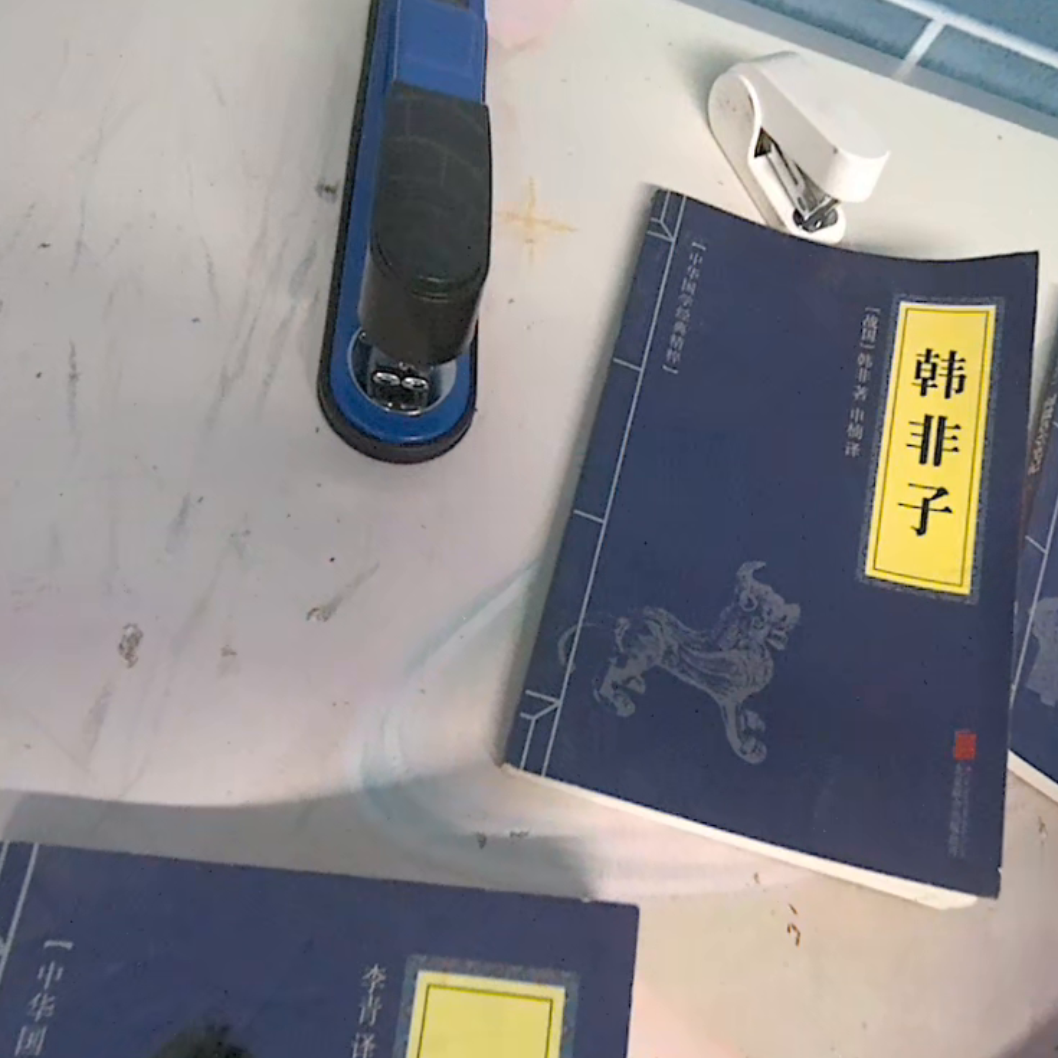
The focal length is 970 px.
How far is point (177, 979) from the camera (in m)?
0.18
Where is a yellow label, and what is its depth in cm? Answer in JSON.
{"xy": [937, 380], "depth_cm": 30.0}
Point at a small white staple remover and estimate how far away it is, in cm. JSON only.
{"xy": [803, 147], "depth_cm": 31.5}
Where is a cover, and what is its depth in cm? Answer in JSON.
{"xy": [765, 687], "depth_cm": 26.0}
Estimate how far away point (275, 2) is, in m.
0.30
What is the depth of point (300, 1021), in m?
0.18
